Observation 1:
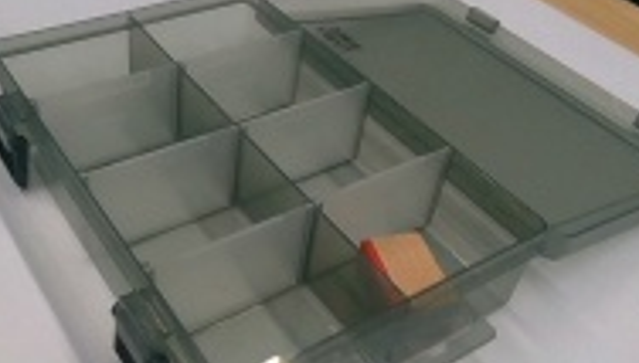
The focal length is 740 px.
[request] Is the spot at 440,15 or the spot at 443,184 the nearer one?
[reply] the spot at 443,184
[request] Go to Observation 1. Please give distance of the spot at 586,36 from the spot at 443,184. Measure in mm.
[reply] around 216 mm
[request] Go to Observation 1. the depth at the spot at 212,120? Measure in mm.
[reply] around 294 mm
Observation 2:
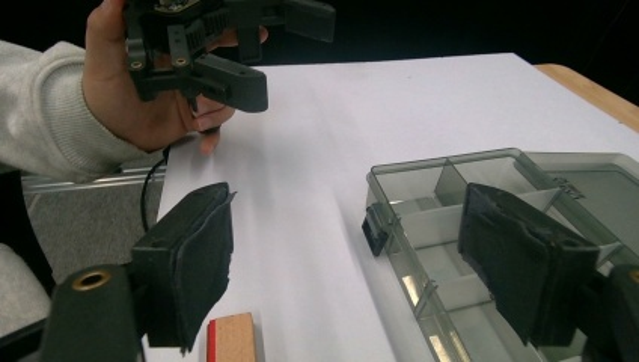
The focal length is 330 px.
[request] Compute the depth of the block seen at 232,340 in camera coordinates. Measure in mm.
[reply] around 175 mm
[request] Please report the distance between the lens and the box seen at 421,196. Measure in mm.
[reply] around 273 mm
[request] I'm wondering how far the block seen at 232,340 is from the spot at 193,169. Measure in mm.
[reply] around 167 mm
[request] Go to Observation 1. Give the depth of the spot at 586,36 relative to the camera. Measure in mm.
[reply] around 453 mm
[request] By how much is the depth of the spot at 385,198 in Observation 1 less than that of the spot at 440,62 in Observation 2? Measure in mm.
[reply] 205 mm
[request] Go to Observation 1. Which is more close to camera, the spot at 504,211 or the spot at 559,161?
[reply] the spot at 504,211
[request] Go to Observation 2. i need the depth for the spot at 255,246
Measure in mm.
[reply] around 237 mm
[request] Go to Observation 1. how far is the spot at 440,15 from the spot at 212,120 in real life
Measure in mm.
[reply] around 198 mm
